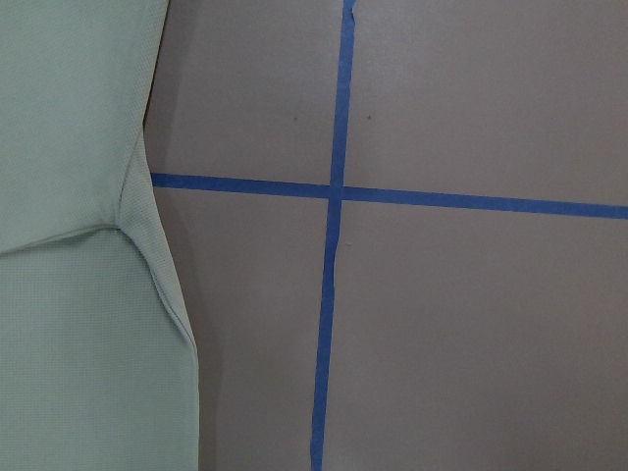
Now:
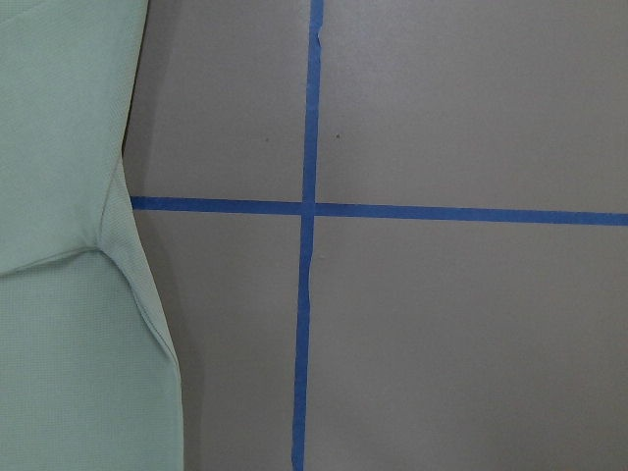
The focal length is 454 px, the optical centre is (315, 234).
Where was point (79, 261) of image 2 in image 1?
[95, 239]
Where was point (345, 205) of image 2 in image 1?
[375, 190]
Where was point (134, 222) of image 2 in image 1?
[155, 199]
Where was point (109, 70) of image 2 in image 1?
[132, 38]
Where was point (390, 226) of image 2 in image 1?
[419, 213]
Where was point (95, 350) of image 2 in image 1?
[109, 332]
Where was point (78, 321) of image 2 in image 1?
[92, 301]
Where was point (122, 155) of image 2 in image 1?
[143, 129]
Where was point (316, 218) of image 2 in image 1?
[343, 202]
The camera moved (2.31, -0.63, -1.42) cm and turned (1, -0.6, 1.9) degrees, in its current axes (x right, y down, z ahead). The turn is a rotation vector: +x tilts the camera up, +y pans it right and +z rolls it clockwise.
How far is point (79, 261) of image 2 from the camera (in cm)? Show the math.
Match in image 1: (95, 239)
Lens distortion: small
Corrected for the turn = (95, 239) rotated by (-1, 0.6, -1.9) degrees = (101, 254)
Shift in x = 101 - 79 = 22 px
Pixels from centre = 101 - 315 = -214 px
Depth = (focal length * move right - pixels from centre * move ahead) / shift = (454 * 2.31 - (-214) * (-1.42)) / 22 = (1048.74 - 303.88) / 22 = 744.86 / 22 = 33.9 cm
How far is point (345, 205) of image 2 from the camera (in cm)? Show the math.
Match in image 1: (375, 190)
Lens distortion: small
Corrected for the turn = (375, 190) rotated by (-1, 0.6, -1.9) degrees = (378, 196)
Shift in x = 378 - 345 = 33 px
Pixels from centre = 378 - 315 = 63 px
Depth = (focal length * move right - pixels from centre * move ahead) / shift = (454 * 2.31 - 63 * (-1.42)) / 33 = (1048.74 - (-89.46)) / 33 = 1138.2 / 33 = 34.5 cm
